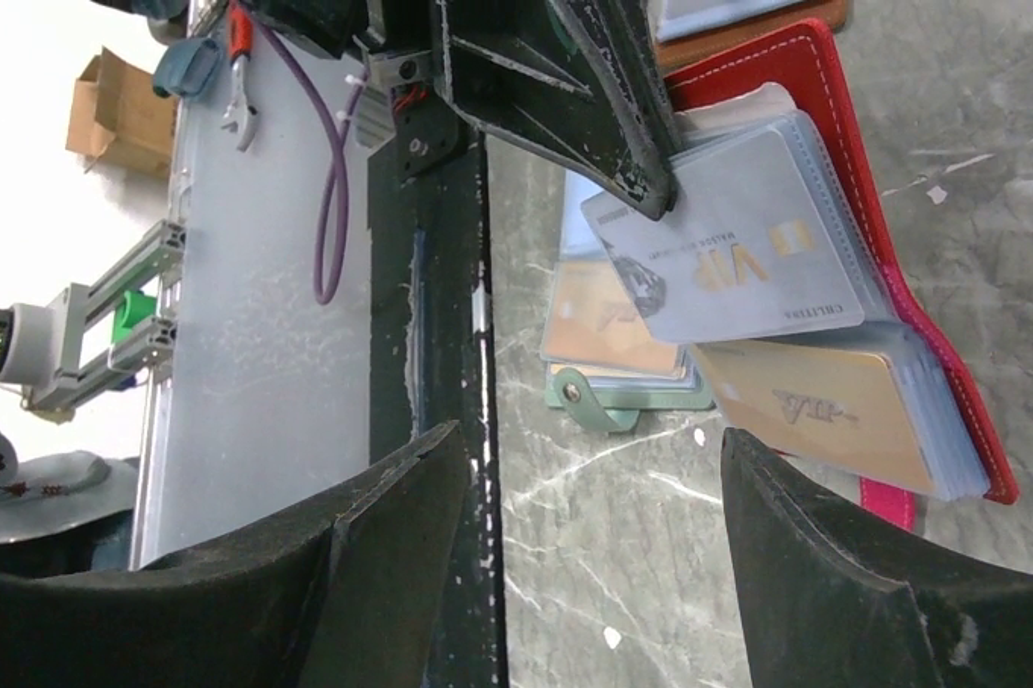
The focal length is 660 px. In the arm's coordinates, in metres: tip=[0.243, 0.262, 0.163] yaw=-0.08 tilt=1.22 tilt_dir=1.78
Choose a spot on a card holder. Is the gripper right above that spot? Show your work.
Card holder: pixel (792, 56)
Going straight down, the gripper lands at: (829, 480)
Offset right in the picture ≈ 0.052 m (measured parallel to the ground, though from here the point appears left of the landing spot)
Offset up in the picture ≈ 0.081 m
Picture right, in the arm's axes = (cos(yaw), sin(yaw)) = (cos(-0.08), sin(-0.08)) = (0.997, -0.080)
Picture up, in the arm's axes = (-sin(yaw), cos(yaw)) = (0.080, 0.997)
Move = offset right * picture right + offset up * picture up = 0.052 * (0.997, -0.080) + 0.081 * (0.080, 0.997) = (0.058, 0.077) m
Target = tip + move = (0.243, 0.262) + (0.058, 0.077) = (0.301, 0.339) m
Length of the move = sqrt(0.058^2 + 0.077^2) = 0.096 m
Lined up (within 0.02 m)? 0.096 >= 0.02, so no
